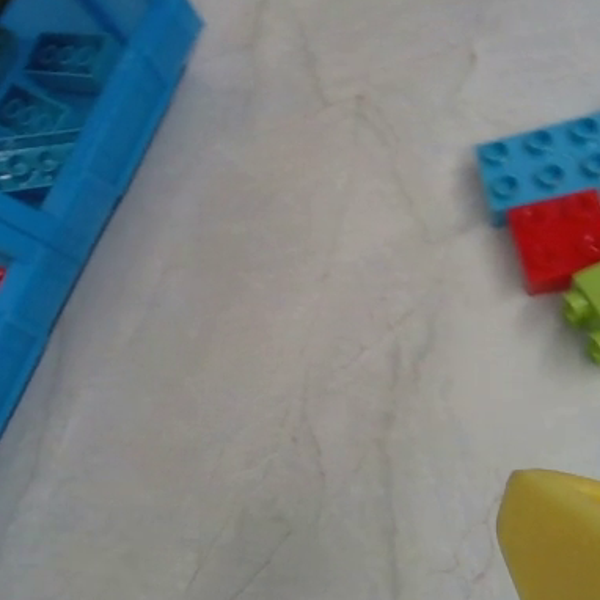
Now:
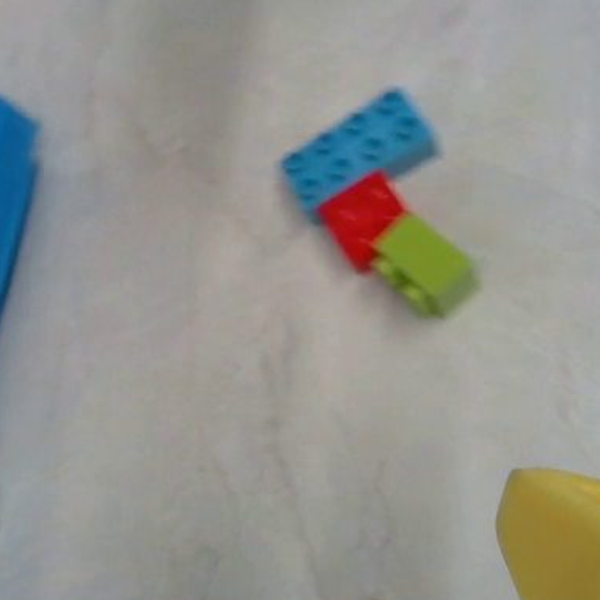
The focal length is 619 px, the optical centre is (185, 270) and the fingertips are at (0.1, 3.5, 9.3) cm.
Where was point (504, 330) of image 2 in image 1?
out of view
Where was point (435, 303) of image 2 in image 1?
out of view
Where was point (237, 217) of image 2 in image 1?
[404, 190]
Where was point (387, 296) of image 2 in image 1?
[555, 325]
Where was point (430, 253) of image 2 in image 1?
out of view
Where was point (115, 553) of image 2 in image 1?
[182, 490]
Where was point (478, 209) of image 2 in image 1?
out of view
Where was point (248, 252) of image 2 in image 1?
[407, 231]
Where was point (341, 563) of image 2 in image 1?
[425, 580]
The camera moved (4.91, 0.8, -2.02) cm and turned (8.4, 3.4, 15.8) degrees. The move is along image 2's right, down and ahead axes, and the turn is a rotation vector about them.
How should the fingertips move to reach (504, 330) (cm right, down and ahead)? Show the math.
Same point in image 1: out of view, so can't triangulate
Estimated depth ~ 23.7 cm
Right of the camera = (x - centre x) * depth / focal length = (504 - 185) * 23.7 / 619 = 12.2 cm
Down from the camera = (y - centre y) * depth / focal length = (330 - 270) * 23.7 / 619 = 2.3 cm
From the fingertips = (right, down, depth) - fingertips = (12.2, 2.3, 23.7) - (0.1, 3.5, 9.3) = (12.1, -1.2, 14.4) cm
Between the fingers? no
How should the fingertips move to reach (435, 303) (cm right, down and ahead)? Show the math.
Same point in image 1: out of view, so can't triangulate
Estimated depth ~ 23.5 cm
Right of the camera = (x - centre x) * depth / focal length = (435 - 185) * 23.5 / 619 = 9.5 cm
Down from the camera = (y - centre y) * depth / focal length = (303 - 270) * 23.5 / 619 = 1.3 cm
From the fingertips = (right, down, depth) - fingertips = (9.5, 1.3, 23.5) - (0.1, 3.5, 9.3) = (9.4, -2.2, 14.2) cm
Between the fingers? no
